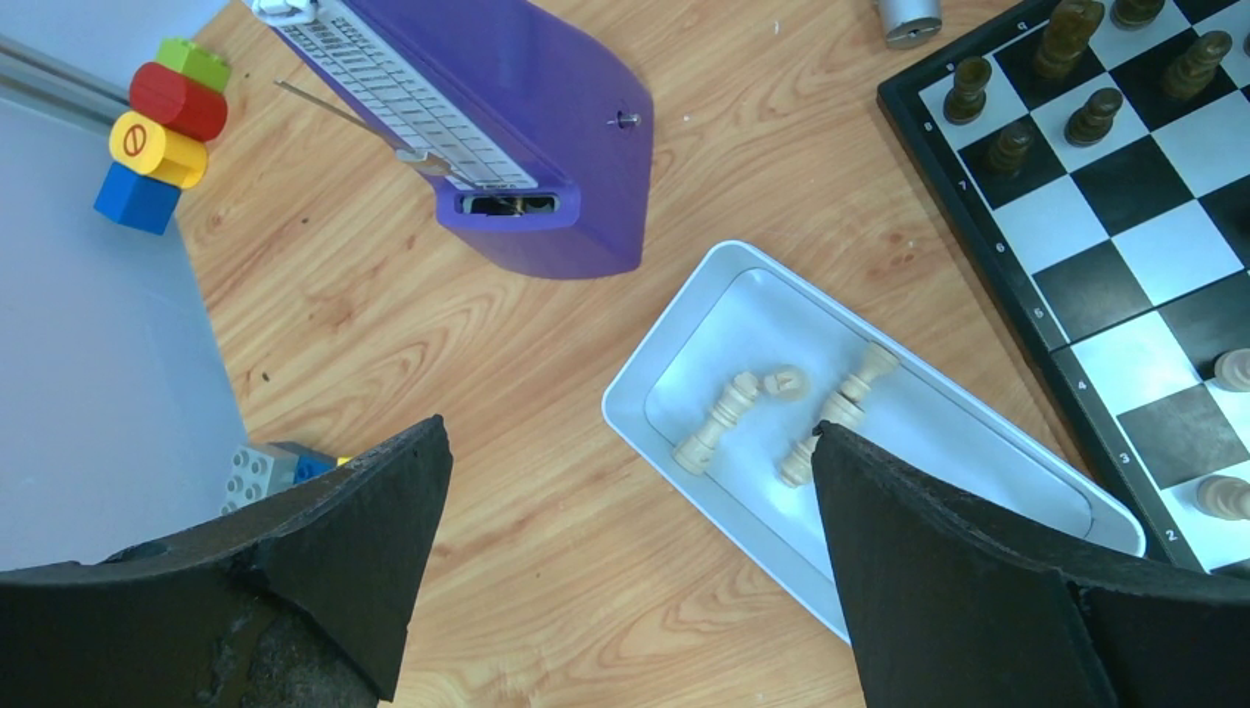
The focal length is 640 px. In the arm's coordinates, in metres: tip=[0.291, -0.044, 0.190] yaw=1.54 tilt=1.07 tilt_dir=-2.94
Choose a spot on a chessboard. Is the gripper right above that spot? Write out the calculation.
Chessboard: pixel (1100, 227)
Spot straight below the gripper: (768, 441)
Offset right in the image ≈ 0.138 m
Offset up in the image ≈ 0.087 m
Image right, in the arm's axes = (cos(yaw), sin(yaw)) = (cos(1.54), sin(1.54)) = (0.031, 1.000)
Image up, in the arm's axes = (-sin(yaw), cos(yaw)) = (-1.000, 0.031)
Move = offset right × image right + offset up × image up = 0.138 × (0.031, 1.000) + 0.087 × (-1.000, 0.031) = (-0.083, 0.141) m
Goal = tip + move = (0.291, -0.044) + (-0.083, 0.141) = (0.208, 0.097) m
Distance to move = √((-0.083)² + 0.141²) = 0.164 m
Lined up (within 0.02 m)? 0.164 ≥ 0.02, so no
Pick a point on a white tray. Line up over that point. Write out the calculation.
White tray: pixel (748, 320)
Spot straight below the gripper: (768, 441)
Offset right in the image ≈ -0.009 m
Offset up in the image ≈ 0.060 m
Image right, in the arm's axes = (cos(yaw), sin(yaw)) = (cos(1.54), sin(1.54)) = (0.031, 1.000)
Image up, in the arm's axes = (-sin(yaw), cos(yaw)) = (-1.000, 0.031)
Move = offset right × image right + offset up × image up = -0.009 × (0.031, 1.000) + 0.060 × (-1.000, 0.031) = (-0.060, -0.007) m
Goal = tip + move = (0.291, -0.044) + (-0.060, -0.007) = (0.231, -0.051) m
Distance to move = √((-0.060)² + (-0.007)²) = 0.060 m
Lined up before moving (within 0.02 m)? 0.060 ≥ 0.02, so no
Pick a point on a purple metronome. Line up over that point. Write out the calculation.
Purple metronome: pixel (501, 102)
Spot straight below the gripper: (768, 441)
Offset right in the image ≈ -0.075 m
Offset up in the image ≈ 0.124 m
Image right, in the arm's axes = (cos(yaw), sin(yaw)) = (cos(1.54), sin(1.54)) = (0.031, 1.000)
Image up, in the arm's axes = (-sin(yaw), cos(yaw)) = (-1.000, 0.031)
Move = offset right × image right + offset up × image up = -0.075 × (0.031, 1.000) + 0.124 × (-1.000, 0.031) = (-0.126, -0.071) m
Goal = tip + move = (0.291, -0.044) + (-0.126, -0.071) = (0.165, -0.115) m
Distance to move = √((-0.126)² + (-0.071)²) = 0.145 m
Lined up before moving (within 0.02 m)? 0.145 ≥ 0.02, so no
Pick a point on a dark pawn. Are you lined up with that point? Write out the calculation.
Dark pawn: pixel (966, 96)
Spot straight below the gripper: (768, 441)
Offset right in the image ≈ 0.090 m
Offset up in the image ≈ 0.141 m
Image right, in the arm's axes = (cos(yaw), sin(yaw)) = (cos(1.54), sin(1.54)) = (0.031, 1.000)
Image up, in the arm's axes = (-sin(yaw), cos(yaw)) = (-1.000, 0.031)
Move = offset right × image right + offset up × image up = 0.090 × (0.031, 1.000) + 0.141 × (-1.000, 0.031) = (-0.138, 0.094) m
Goal = tip + move = (0.291, -0.044) + (-0.138, 0.094) = (0.153, 0.050) m
Distance to move = √((-0.138)² + 0.094²) = 0.167 m
Lined up (within 0.02 m)? 0.167 ≥ 0.02, so no
